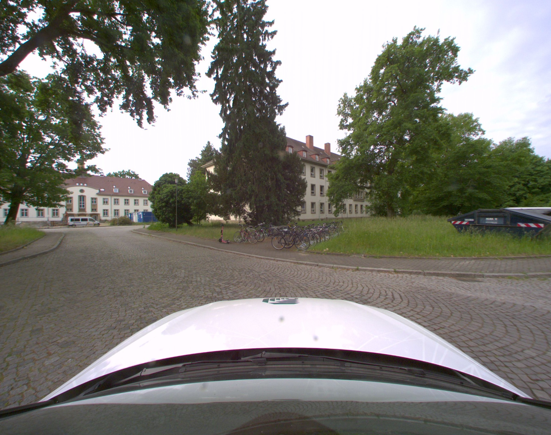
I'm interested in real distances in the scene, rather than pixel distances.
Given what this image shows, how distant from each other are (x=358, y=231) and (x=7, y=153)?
1855 cm

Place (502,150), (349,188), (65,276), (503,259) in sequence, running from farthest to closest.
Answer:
(502,150)
(349,188)
(503,259)
(65,276)

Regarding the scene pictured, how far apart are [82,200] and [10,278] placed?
83662 mm

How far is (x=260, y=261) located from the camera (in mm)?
8224

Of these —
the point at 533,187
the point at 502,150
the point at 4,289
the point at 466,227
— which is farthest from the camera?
the point at 533,187

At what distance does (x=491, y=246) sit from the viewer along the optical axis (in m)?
8.10

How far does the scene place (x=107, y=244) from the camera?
14324 mm

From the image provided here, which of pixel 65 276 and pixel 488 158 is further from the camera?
pixel 488 158

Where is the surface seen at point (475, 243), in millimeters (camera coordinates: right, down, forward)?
(7721, 991, 8386)

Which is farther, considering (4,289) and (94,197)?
(94,197)

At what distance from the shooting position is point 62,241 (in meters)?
18.3

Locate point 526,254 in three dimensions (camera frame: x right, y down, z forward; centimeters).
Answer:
(867, 126, 748)

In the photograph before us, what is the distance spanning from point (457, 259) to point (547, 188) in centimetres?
9695

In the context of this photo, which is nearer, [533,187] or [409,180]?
[409,180]

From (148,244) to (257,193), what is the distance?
32.3ft

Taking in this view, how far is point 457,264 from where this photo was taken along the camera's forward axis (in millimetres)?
6789

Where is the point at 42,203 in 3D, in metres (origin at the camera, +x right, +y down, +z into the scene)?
(-29.65, -1.77, 28.04)

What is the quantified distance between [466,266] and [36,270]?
536 inches

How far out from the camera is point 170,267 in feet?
22.8

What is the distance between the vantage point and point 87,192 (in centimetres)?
7081

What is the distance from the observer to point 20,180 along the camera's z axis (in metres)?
21.5

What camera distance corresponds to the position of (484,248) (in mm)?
8012

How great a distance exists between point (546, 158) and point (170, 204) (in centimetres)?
10575
